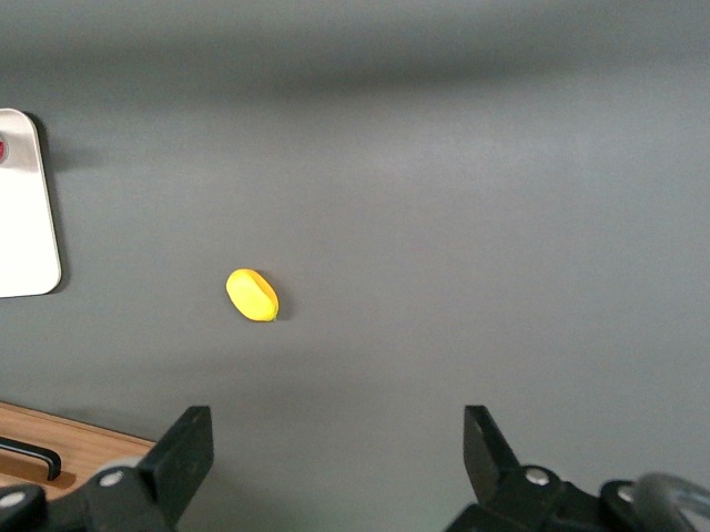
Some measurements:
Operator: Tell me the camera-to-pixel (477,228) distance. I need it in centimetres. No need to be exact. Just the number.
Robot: 59
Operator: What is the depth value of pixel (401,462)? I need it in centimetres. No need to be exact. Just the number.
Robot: 65
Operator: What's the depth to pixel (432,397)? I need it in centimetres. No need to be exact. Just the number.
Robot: 63
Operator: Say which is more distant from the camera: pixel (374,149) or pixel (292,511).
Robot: pixel (292,511)
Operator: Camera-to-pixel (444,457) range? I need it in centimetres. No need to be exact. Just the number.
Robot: 65
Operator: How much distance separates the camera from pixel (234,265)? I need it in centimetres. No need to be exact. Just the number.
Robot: 61
